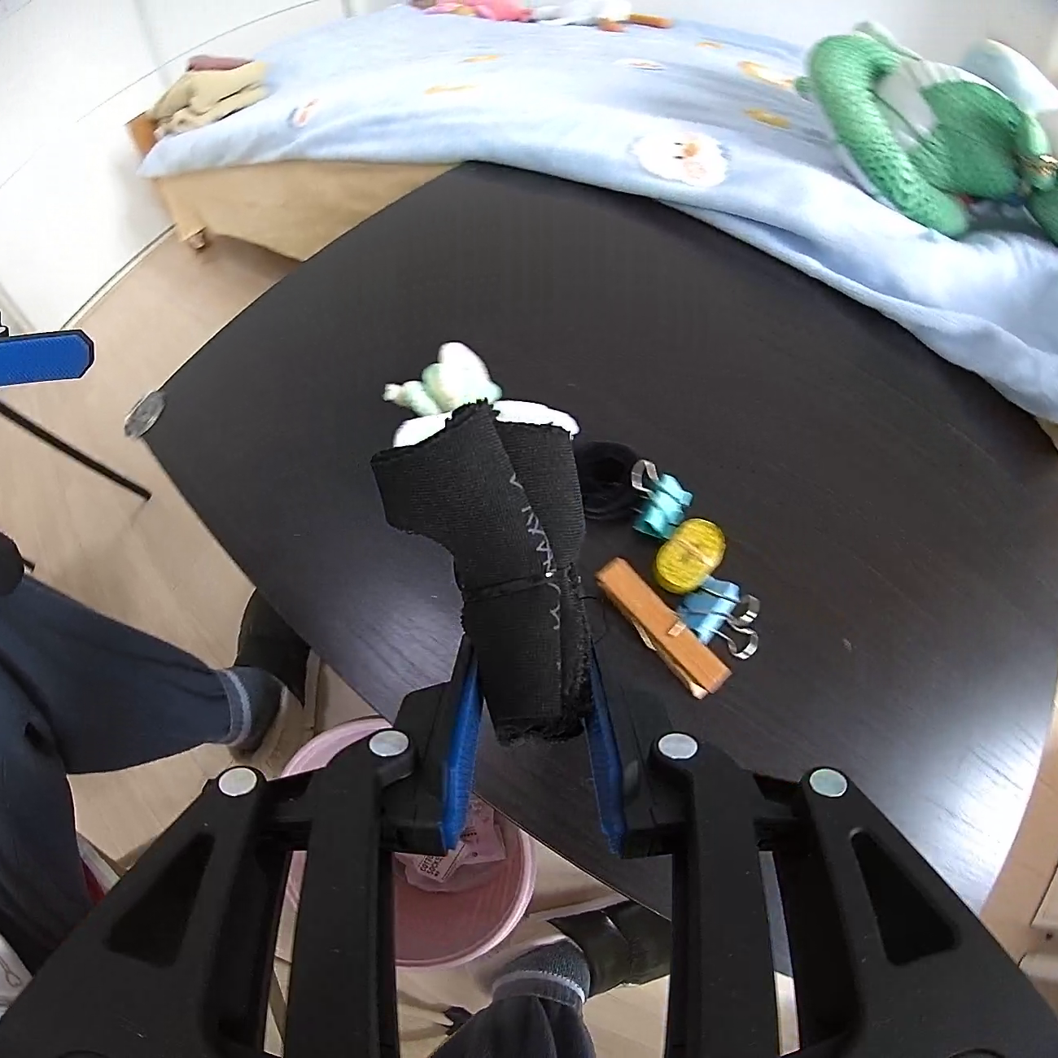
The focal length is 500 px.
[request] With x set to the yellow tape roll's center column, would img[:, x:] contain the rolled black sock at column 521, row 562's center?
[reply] no
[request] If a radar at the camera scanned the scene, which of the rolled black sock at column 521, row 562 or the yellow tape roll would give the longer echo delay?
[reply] the yellow tape roll
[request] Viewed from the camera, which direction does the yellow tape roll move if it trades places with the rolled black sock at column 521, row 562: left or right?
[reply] left
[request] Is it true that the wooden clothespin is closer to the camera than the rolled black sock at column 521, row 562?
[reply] no
